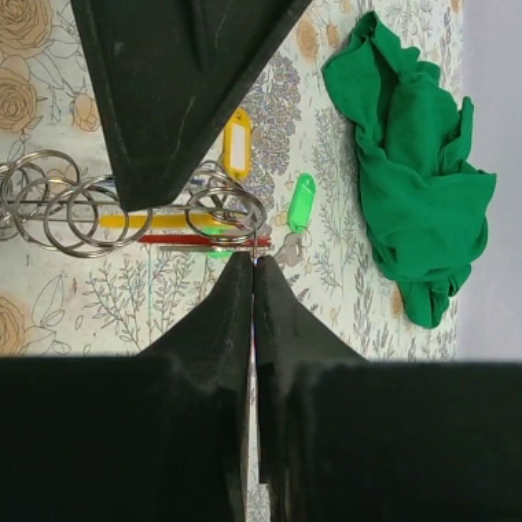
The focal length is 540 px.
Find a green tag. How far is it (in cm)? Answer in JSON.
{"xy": [304, 191], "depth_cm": 41.0}
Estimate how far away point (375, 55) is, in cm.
46.4
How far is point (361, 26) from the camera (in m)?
0.471
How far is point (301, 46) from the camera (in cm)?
41.2
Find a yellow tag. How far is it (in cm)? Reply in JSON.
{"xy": [238, 131], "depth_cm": 35.1}
